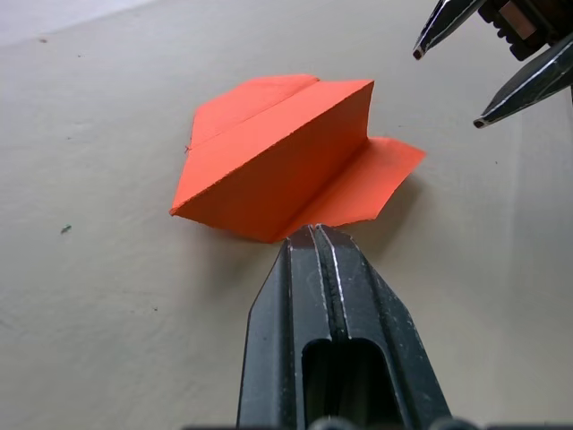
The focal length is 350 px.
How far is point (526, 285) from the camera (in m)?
0.174
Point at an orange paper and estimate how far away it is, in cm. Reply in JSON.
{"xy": [283, 159], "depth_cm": 13.8}
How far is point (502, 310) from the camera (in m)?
0.160
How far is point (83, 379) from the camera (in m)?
0.103
